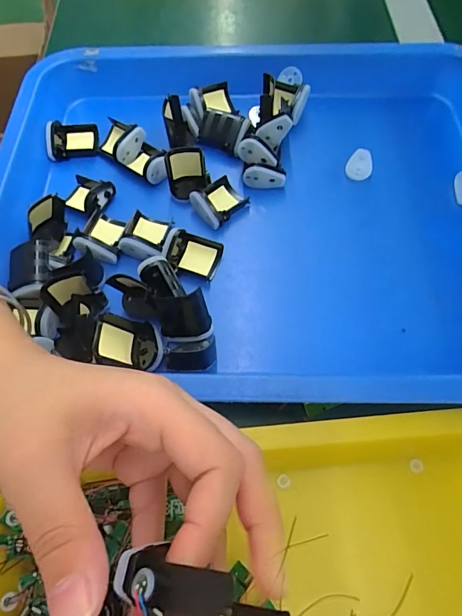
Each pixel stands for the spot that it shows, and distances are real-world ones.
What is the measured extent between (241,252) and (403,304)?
13.2 cm

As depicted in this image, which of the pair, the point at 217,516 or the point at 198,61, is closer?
the point at 217,516

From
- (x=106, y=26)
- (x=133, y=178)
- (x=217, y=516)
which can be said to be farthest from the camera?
(x=106, y=26)

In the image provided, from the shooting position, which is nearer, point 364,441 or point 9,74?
point 364,441

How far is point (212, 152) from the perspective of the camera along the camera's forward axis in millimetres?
371

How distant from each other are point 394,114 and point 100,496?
0.417 meters

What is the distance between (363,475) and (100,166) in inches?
13.10

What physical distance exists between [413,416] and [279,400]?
0.083 metres

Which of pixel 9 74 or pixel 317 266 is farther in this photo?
pixel 9 74

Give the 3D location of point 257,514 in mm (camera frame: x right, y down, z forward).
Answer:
(9, 71, 139)

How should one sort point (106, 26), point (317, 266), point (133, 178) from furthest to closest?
point (106, 26) > point (133, 178) > point (317, 266)

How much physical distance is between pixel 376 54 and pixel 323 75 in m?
0.050

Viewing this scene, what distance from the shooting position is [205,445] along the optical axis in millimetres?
134

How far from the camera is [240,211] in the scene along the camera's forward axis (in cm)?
34.8

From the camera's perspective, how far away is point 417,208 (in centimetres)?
34.4

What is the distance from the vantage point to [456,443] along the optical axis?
0.246 m

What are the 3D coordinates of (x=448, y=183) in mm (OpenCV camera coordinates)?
(190, -108, 352)

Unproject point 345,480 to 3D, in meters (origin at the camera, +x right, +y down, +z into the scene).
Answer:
(0.073, 0.110, 0.258)

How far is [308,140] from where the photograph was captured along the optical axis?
0.374 metres

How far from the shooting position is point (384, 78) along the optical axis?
1.293ft

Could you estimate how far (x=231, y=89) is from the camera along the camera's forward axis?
40.1cm

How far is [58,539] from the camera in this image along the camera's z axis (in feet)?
0.376

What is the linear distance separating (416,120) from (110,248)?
0.317 m
